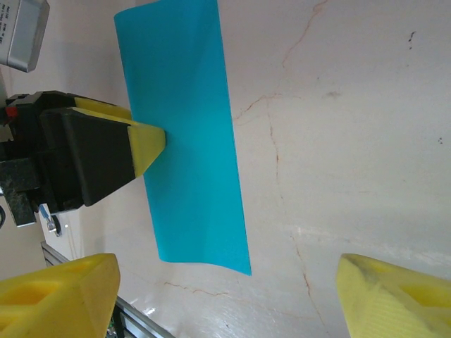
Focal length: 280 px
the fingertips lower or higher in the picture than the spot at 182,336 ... Higher.
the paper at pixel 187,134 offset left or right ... 30 millimeters to the left.
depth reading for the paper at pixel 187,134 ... 206 millimeters.
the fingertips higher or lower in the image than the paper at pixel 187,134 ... Lower.
